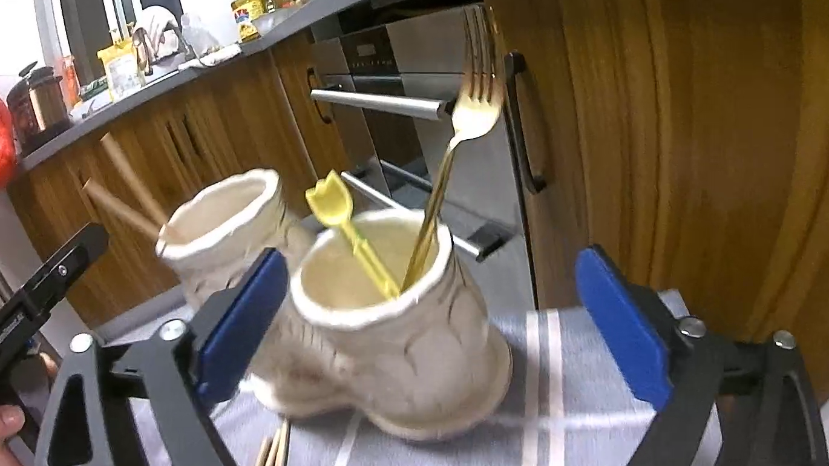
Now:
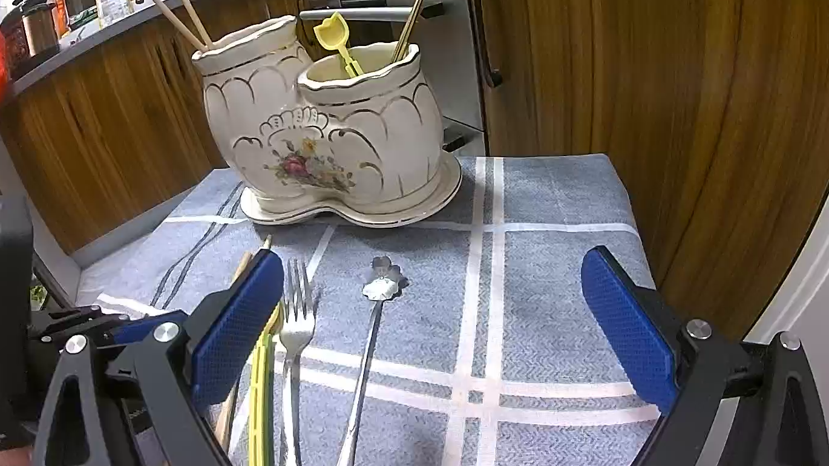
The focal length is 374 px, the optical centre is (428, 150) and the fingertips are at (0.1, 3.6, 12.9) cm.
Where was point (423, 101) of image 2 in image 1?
[461, 313]
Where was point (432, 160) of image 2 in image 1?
[475, 375]
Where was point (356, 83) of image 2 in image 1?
[369, 325]
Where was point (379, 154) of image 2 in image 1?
[408, 388]
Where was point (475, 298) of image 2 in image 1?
out of view
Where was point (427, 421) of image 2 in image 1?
out of view
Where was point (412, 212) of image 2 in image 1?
[453, 422]
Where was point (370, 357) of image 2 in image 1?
out of view
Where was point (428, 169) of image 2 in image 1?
[470, 383]
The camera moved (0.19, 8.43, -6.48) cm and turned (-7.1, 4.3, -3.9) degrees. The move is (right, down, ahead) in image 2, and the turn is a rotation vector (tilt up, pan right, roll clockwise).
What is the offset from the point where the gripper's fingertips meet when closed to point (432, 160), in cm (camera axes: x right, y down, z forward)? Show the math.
Match in image 1: (475, 375)
Lens distortion: too large to triangulate
Depth ≈ 24.3 cm
Right of the camera = (x - centre x) × depth / focal length = (432 - 428) × 24.3 / 374 = 0.3 cm
Down from the camera = (y - centre y) × depth / focal length = (160 - 150) × 24.3 / 374 = 0.6 cm
From the fingertips = (right, down, depth) - fingertips = (0.3, 0.6, 24.3) - (0.1, 3.6, 12.9) = (0.2, -3.0, 11.4) cm
Would closing now pinch that exact spot? no
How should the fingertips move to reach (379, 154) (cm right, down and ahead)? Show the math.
Match in image 1: (408, 388)
Lens distortion: too large to triangulate
Depth ≈ 21.6 cm
Right of the camera = (x - centre x) × depth / focal length = (379 - 428) × 21.6 / 374 = -2.8 cm
Down from the camera = (y - centre y) × depth / focal length = (154 - 150) × 21.6 / 374 = 0.2 cm
From the fingertips = (right, down, depth) - fingertips = (-2.8, 0.2, 21.6) - (0.1, 3.6, 12.9) = (-2.9, -3.4, 8.7) cm
Would closing now pinch that exact spot? no
